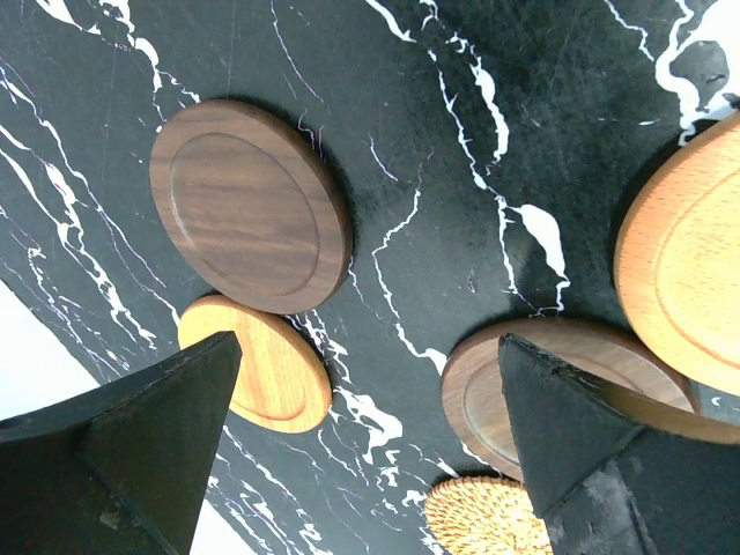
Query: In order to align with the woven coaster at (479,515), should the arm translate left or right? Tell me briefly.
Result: Right, judging by the image.
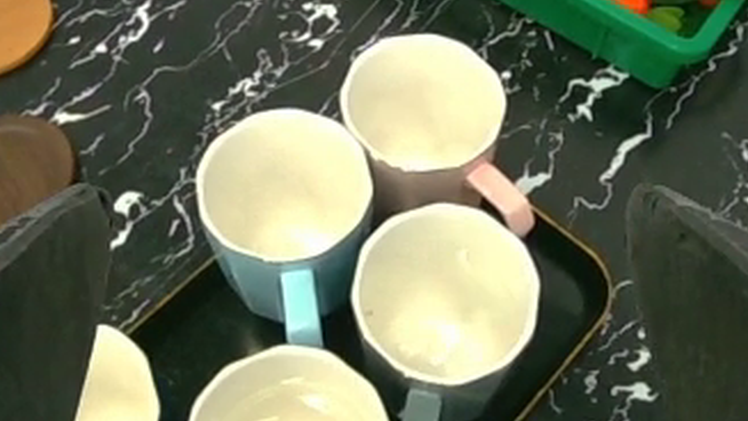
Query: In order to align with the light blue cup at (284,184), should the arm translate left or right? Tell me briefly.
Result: Left, judging by the image.
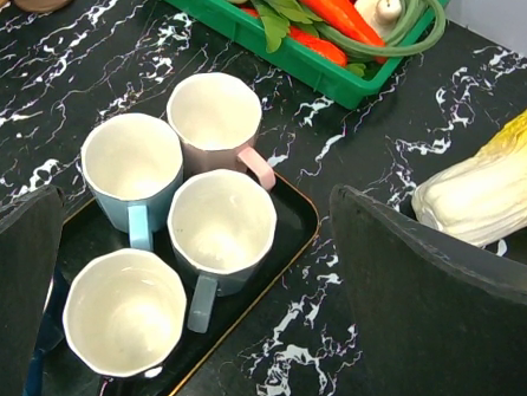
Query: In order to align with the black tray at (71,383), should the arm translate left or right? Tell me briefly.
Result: Left, judging by the image.
